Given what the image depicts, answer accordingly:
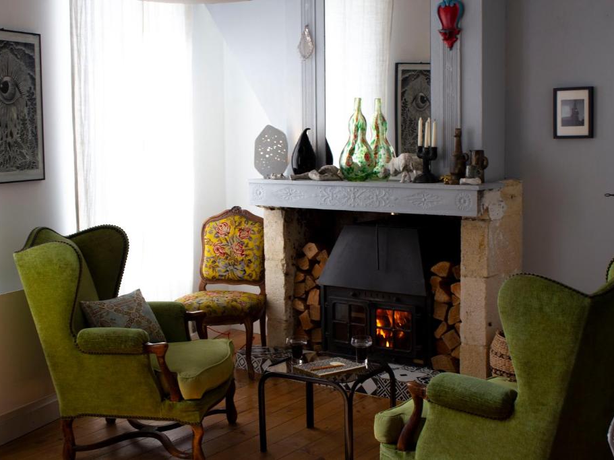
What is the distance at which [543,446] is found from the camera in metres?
2.60

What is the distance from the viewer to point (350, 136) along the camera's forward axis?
4841mm

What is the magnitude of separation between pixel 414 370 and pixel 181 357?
5.05ft

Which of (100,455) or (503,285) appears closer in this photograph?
(503,285)

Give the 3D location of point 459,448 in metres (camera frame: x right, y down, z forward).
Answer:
(0.54, 0.76, 2.76)

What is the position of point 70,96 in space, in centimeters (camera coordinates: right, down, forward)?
(-136, -77, 451)

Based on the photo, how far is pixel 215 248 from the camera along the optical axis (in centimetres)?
533

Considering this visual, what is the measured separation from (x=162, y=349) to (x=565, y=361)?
177cm

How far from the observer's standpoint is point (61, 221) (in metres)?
4.50

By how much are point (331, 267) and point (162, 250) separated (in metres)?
1.22

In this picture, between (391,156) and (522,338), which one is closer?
(522,338)

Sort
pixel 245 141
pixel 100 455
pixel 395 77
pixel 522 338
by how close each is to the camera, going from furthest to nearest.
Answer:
pixel 245 141 > pixel 395 77 > pixel 100 455 > pixel 522 338

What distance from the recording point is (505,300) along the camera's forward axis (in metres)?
2.59

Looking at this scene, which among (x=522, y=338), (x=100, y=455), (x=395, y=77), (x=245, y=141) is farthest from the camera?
(x=245, y=141)

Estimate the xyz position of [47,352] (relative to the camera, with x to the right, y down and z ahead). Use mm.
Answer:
(-1231, 582, 3705)

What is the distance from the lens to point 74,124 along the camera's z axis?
4520 millimetres

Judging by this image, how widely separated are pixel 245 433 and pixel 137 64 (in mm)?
2417

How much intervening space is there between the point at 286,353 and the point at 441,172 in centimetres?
153

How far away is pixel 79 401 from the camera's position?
146 inches

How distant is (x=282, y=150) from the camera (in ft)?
16.8

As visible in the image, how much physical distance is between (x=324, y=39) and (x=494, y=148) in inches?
51.0

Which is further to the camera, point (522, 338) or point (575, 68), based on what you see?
point (575, 68)

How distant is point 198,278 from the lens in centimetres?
581
